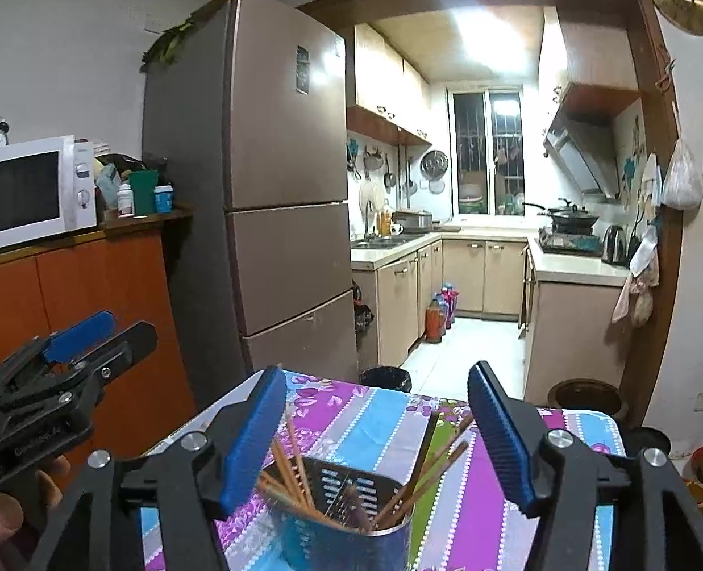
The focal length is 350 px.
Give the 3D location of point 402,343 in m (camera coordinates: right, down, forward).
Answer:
(0.331, 0.378, 2.242)

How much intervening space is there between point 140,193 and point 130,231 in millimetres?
109

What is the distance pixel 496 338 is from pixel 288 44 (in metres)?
2.49

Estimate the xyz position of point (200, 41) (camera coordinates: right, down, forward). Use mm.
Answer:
(-494, -766, 830)

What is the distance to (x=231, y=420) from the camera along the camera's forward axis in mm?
88

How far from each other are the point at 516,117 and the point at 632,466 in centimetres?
367.4

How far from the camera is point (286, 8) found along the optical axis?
854 mm

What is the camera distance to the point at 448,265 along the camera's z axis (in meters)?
3.04

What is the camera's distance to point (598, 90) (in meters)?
1.11

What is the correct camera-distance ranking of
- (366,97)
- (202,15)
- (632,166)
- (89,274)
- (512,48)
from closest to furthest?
1. (89,274)
2. (202,15)
3. (632,166)
4. (366,97)
5. (512,48)

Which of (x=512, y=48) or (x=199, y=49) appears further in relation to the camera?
(x=512, y=48)

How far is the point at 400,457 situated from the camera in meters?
0.49

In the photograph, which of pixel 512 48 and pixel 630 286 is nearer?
pixel 630 286

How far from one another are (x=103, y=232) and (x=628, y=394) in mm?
2101

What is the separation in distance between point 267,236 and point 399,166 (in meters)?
2.73

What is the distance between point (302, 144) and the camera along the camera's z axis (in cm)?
104.6

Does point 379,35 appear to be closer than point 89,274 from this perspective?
No

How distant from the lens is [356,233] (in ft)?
8.85

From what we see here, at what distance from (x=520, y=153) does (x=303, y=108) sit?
9.155 ft

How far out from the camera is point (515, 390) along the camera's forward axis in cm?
185.3

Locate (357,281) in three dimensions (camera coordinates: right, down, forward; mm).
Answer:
(30, -21, 1845)

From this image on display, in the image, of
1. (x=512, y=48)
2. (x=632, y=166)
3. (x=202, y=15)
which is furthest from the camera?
(x=512, y=48)

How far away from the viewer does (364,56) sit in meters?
1.80
